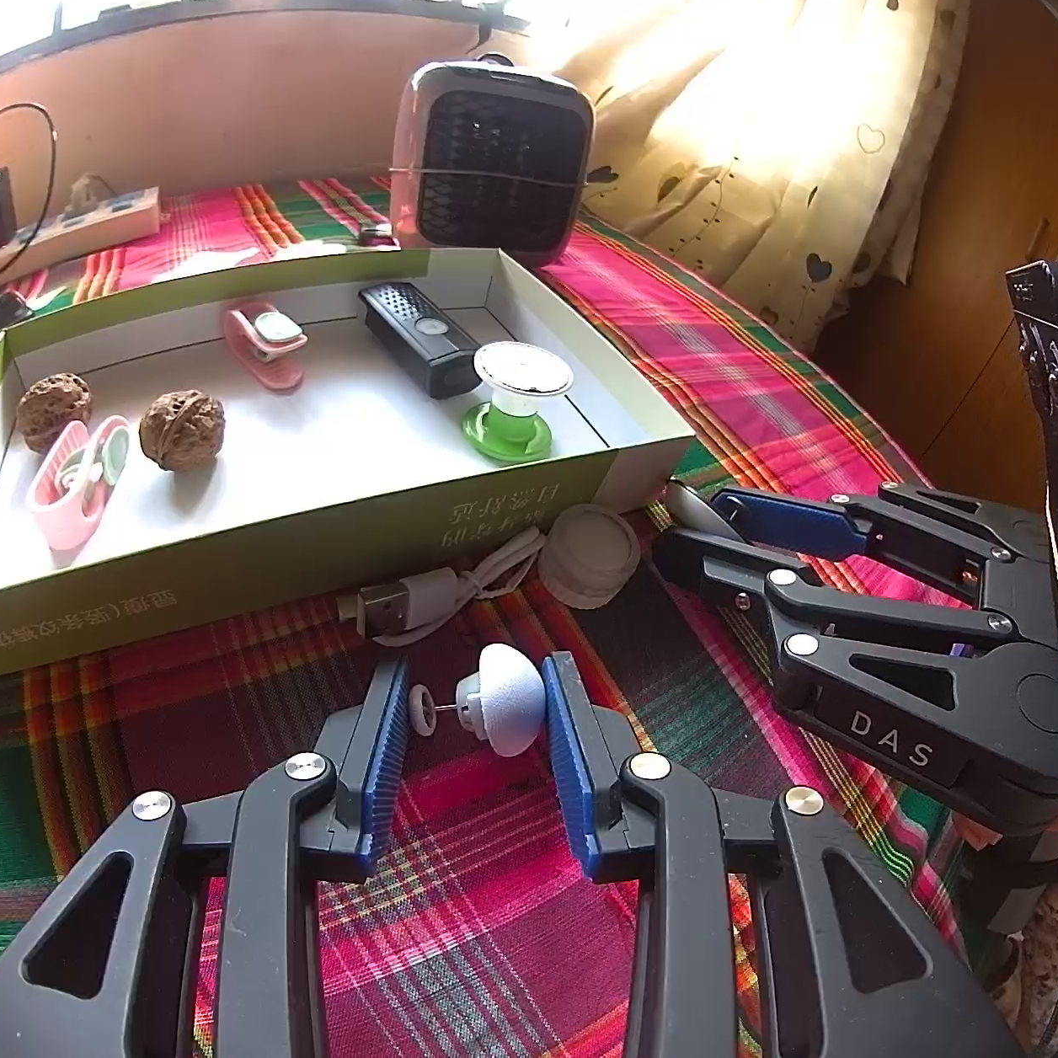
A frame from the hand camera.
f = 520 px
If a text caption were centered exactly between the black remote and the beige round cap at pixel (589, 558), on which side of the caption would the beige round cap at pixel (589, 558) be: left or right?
Right
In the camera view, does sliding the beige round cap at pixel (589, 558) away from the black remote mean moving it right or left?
Right
